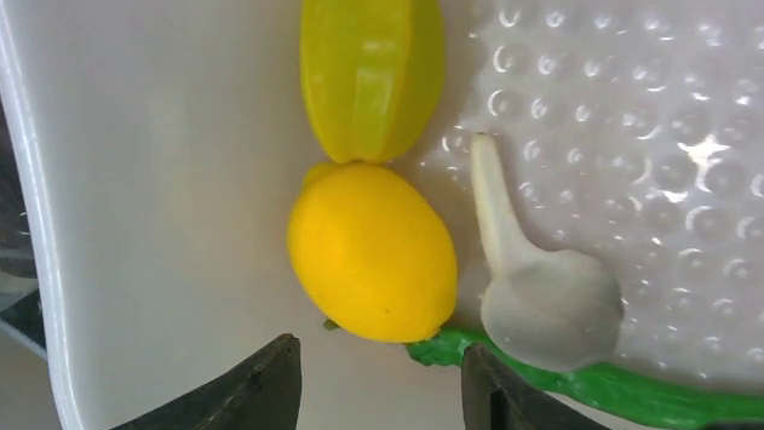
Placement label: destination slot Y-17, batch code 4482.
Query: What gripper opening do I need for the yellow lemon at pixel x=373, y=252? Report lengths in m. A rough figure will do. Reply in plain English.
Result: Around 0.07 meters across.
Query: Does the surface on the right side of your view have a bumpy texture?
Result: Yes, the surface on the right is covered in small raised bumps.
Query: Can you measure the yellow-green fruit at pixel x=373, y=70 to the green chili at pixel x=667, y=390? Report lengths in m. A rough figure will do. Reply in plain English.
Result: Just about 0.18 meters.
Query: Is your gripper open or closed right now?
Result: It's open.
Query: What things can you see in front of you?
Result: I can see a yellow lemon, a ridged yellow-green fruit, a pale bulb-shaped item with a long stem, and a long green chili-like item in a white container.
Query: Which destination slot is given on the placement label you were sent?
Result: Slot Y-17
